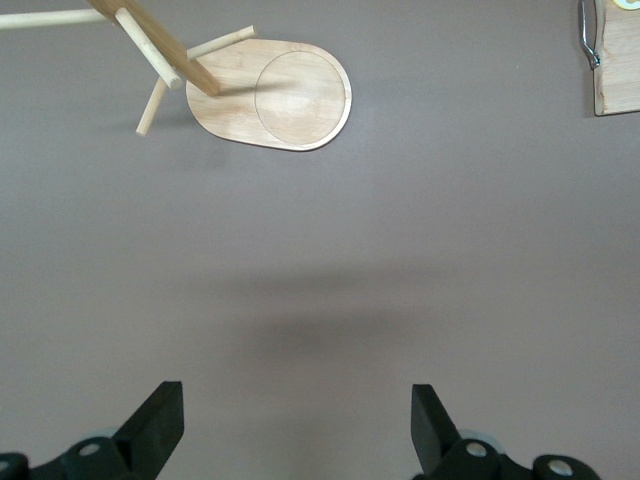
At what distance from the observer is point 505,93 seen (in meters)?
0.510

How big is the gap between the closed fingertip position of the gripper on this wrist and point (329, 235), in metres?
0.385

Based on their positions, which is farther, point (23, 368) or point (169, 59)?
point (23, 368)

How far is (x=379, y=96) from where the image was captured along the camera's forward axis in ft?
1.686

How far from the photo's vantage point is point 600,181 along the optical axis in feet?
1.723

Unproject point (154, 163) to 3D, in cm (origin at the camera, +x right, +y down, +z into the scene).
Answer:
(-23.2, -11.1, 53.1)

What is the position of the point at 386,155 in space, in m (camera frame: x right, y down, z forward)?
(0.086, -0.120, 0.525)

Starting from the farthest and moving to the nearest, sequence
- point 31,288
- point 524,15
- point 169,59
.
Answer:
point 31,288 → point 524,15 → point 169,59

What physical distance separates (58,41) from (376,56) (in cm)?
42.1

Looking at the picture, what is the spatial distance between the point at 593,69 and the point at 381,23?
28.3cm

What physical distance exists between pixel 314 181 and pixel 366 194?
7.3 centimetres

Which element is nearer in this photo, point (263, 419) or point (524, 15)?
point (524, 15)

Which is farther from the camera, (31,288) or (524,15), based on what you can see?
(31,288)

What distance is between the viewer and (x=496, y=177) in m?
0.527

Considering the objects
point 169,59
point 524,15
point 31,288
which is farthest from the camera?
point 31,288

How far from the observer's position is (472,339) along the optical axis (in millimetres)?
561

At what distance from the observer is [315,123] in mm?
514

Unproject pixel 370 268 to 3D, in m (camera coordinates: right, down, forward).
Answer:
(0.067, 0.034, 0.548)

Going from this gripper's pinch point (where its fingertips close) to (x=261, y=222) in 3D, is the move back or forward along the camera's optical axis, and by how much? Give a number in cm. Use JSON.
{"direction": "forward", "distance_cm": 37.6}

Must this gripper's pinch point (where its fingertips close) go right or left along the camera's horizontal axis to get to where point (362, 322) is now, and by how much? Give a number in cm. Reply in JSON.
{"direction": "right", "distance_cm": 6.7}

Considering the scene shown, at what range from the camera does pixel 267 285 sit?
553 millimetres

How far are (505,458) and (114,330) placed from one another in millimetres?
588

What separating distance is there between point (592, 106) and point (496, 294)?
28.1 cm

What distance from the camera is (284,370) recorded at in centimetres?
57.2

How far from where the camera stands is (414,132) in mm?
520

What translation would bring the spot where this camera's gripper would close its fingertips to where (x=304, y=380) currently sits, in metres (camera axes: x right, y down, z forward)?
(-0.017, 0.140, 0.409)

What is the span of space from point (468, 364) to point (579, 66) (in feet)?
1.418
